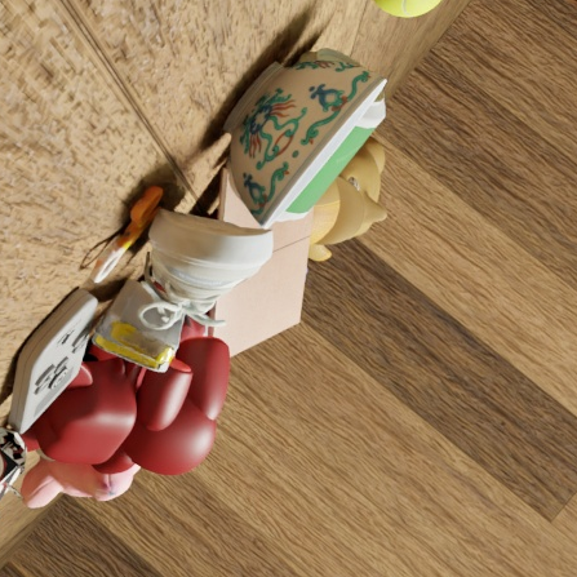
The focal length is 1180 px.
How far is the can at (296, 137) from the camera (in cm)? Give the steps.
Opposite edges: (357, 61), (244, 205)
Actual size across the view: about 15.8 cm
Apparent size = sqrt((357 - 244)^2 + (205 - 61)^2) = 183 px
Distance = focal length * actual size / apparent size = 1180 * 15.8 / 183 = 101.9 cm
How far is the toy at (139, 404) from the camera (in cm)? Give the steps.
Opposite edges: (23, 433), (215, 433)
Actual size across the view: about 17.4 cm
Apparent size = 215 - 23 = 192 px
Distance = focal length * actual size / apparent size = 1180 * 17.4 / 192 = 106.9 cm
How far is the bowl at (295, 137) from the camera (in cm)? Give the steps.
Opposite edges: (360, 63), (245, 207)
Actual size across the view: about 14.0 cm
Apparent size = sqrt((360 - 245)^2 + (207 - 63)^2) = 184 px
Distance = focal length * actual size / apparent size = 1180 * 14.0 / 184 = 89.8 cm
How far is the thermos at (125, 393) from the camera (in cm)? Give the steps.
Opposite edges: (24, 432), (214, 431)
Actual size across the view: about 19.1 cm
Apparent size = sqrt((214 - 24)^2 + (432 - 431)^2) = 190 px
Distance = focal length * actual size / apparent size = 1180 * 19.1 / 190 = 118.6 cm
